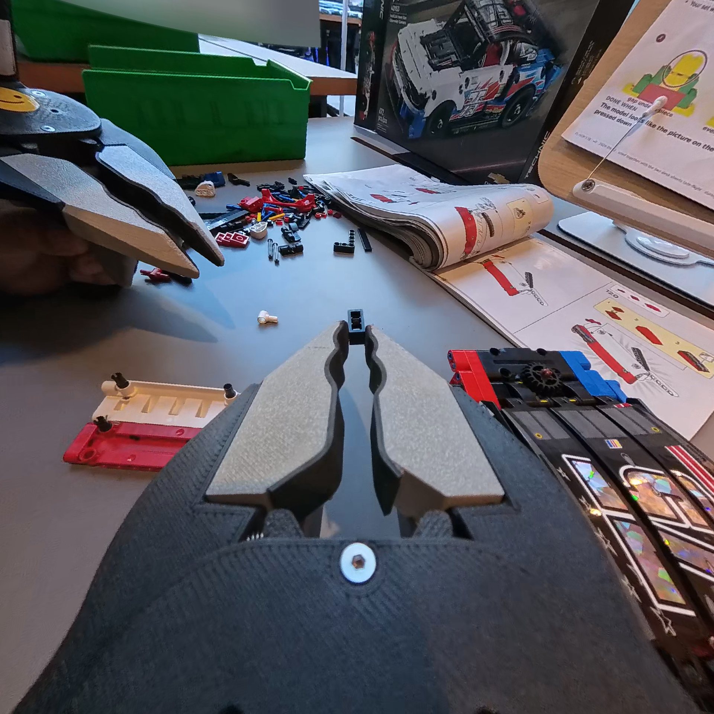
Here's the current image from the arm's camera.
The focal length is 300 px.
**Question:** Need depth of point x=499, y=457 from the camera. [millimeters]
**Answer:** About 73 mm.

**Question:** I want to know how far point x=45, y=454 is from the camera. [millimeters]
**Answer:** About 166 mm.

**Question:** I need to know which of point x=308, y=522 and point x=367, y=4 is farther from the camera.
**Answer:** Point x=367, y=4.

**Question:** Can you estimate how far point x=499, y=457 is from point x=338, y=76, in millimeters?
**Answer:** About 948 mm.

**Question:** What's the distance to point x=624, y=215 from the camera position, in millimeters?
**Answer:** About 320 mm.

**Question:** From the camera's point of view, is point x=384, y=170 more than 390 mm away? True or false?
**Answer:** True.

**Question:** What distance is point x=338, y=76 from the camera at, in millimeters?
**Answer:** About 714 mm.

